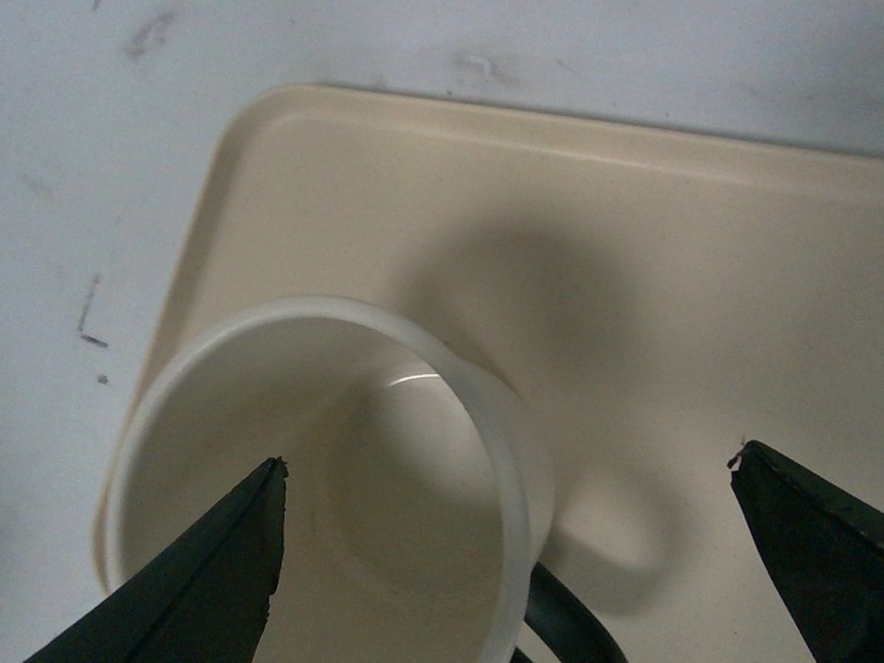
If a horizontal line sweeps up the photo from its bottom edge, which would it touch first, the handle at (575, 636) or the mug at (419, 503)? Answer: the handle
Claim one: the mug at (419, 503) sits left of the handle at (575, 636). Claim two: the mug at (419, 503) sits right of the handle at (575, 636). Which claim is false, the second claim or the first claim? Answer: the second claim
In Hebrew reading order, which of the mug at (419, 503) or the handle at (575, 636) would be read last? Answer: the mug
